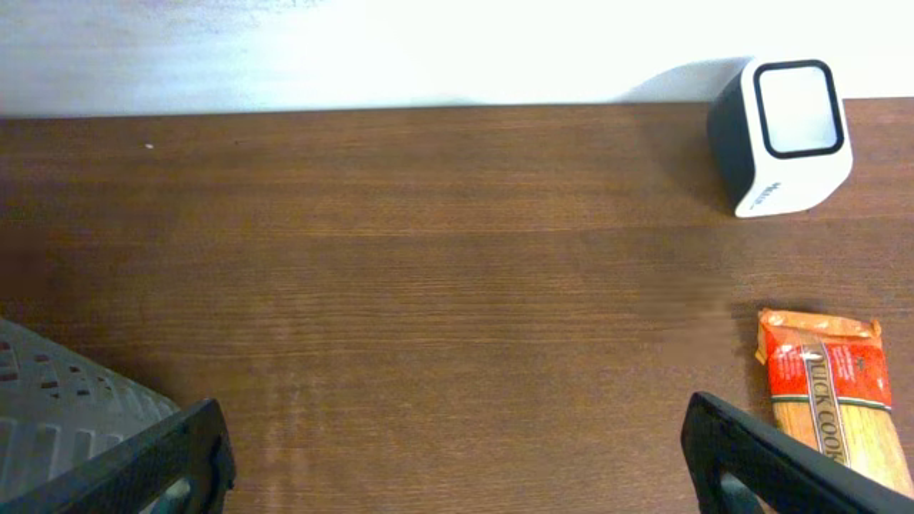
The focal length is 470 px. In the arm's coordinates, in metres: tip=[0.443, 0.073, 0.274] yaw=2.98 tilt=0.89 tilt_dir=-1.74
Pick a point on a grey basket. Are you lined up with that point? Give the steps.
Grey basket: at (74, 407)
Where the gripper would land if lowered straight down: (452, 459)
Gap right in the image ≈ -0.179 m
Gap up in the image ≈ 0.017 m
Image right, in the arm's axes = (cos(yaw), sin(yaw)) = (cos(2.98), sin(2.98)) = (-0.987, 0.161)
Image up, in the arm's axes = (-sin(yaw), cos(yaw)) = (-0.161, -0.987)
Move = gap right × image right + gap up × image up = -0.179 × (-0.987, 0.161) + 0.017 × (-0.161, -0.987) = (0.174, -0.046) m
New position = tip + move = (0.443, 0.073) + (0.174, -0.046) = (0.617, 0.027) m
Distance to move = √(0.174² + (-0.046)²) = 0.180 m
Lined up (within 0.02 m)? 0.180 ≥ 0.02, so no
